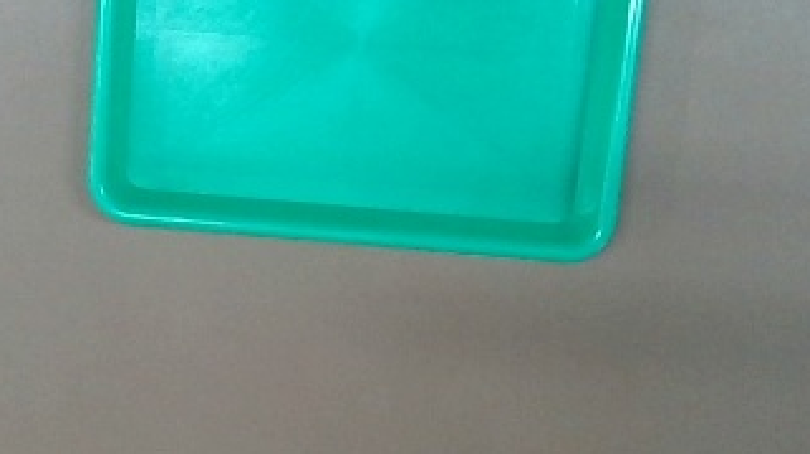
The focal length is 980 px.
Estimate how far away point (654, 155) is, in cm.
63.6
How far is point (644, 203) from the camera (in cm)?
64.1
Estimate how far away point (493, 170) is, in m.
0.642
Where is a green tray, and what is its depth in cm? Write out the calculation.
Pixel: (367, 41)
Edge pixels: (100, 18), (636, 59)
Span in pixels = √((636 - 100)² + (59 - 18)²) = 538 px
Real span ≈ 33.5 cm
Distance from the camera = focal length · real span / span in pixels = 980 · 33.5 / 538 = 61.0 cm
